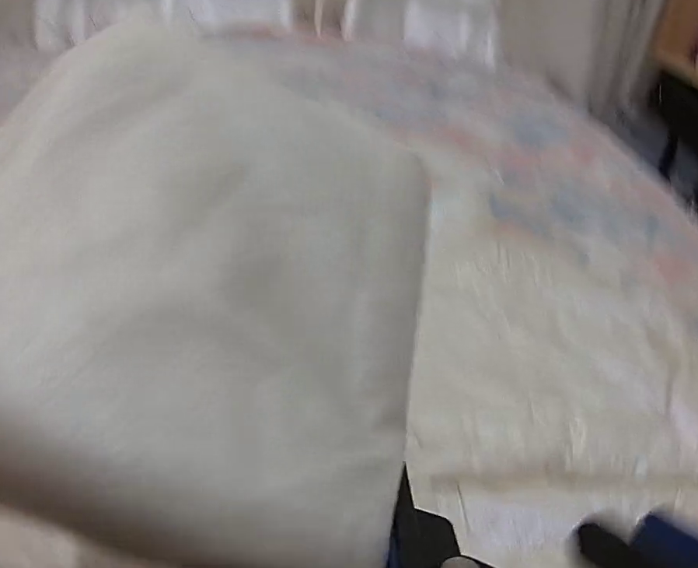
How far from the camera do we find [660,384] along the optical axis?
0.330 m

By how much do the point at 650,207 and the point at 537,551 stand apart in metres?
0.652

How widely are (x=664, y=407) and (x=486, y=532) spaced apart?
0.201 m

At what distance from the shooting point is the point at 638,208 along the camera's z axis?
649 mm

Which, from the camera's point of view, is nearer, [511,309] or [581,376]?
[581,376]

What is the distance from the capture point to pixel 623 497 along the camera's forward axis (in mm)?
251

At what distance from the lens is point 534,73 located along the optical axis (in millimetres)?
1176

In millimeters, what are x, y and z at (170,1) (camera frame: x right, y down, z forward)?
(-457, -759, 1041)

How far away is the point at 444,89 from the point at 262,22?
1.919 feet

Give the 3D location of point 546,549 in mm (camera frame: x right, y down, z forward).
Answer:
(111, 144, 221)

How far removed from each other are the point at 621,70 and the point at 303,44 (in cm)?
88.4

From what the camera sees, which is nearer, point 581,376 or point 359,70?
point 581,376

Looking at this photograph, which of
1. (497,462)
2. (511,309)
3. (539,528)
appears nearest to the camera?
(539,528)

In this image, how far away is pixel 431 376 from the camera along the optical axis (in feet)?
1.021

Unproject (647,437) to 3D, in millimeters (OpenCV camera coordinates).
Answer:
(221, 105, 290)

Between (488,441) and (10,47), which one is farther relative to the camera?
(10,47)

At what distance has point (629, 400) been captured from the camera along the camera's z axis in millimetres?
315

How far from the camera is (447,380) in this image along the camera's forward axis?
1.019 feet

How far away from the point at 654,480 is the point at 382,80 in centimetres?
77.9

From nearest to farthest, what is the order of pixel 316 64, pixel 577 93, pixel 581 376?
1. pixel 581 376
2. pixel 316 64
3. pixel 577 93

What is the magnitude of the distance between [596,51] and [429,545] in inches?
52.93

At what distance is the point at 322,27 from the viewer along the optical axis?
1.150 m

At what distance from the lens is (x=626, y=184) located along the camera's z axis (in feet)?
2.322
